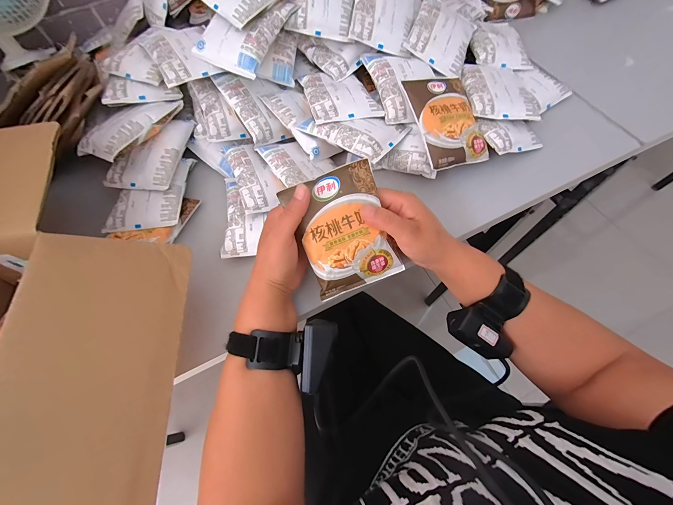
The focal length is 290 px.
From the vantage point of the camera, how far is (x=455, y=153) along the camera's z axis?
1.249 ft

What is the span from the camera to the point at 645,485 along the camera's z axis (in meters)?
0.17

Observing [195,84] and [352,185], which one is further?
[195,84]

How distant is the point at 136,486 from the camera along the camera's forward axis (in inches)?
8.96

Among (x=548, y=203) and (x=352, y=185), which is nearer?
(x=352, y=185)

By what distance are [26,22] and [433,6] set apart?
2.256ft

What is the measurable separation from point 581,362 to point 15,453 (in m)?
0.49

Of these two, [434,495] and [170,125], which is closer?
[434,495]

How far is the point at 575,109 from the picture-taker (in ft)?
1.51

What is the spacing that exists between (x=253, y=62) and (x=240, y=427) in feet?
1.36

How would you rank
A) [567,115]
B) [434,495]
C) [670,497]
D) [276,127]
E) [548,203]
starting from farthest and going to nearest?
[548,203], [567,115], [276,127], [434,495], [670,497]

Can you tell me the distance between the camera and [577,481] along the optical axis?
7.52 inches

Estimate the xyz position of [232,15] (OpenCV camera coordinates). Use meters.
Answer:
(-0.131, -0.297, 0.365)

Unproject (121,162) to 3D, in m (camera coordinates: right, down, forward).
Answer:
(-0.295, -0.123, 0.399)

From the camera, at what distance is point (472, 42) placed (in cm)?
47.3

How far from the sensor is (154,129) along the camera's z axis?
401 mm

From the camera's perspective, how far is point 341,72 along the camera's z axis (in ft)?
1.41

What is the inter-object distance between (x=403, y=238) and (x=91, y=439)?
315mm

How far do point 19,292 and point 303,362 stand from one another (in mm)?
260

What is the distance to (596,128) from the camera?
44.8 cm

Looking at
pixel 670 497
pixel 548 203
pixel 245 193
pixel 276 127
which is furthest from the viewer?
pixel 548 203

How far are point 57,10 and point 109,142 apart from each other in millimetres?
505

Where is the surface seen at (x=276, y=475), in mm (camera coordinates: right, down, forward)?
(-51, 188, 246)
